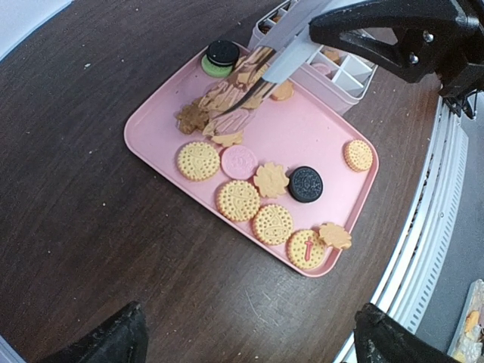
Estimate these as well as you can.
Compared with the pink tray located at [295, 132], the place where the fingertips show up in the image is lower.
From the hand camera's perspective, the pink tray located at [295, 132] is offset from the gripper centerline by 2 cm up.
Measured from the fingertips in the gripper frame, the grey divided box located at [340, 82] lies 13 cm to the right, 9 cm up and 31 cm forward.
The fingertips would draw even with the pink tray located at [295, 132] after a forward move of 27 cm.
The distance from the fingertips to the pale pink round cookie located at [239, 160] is 23 cm.
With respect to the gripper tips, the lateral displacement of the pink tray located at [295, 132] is 6 cm to the right.
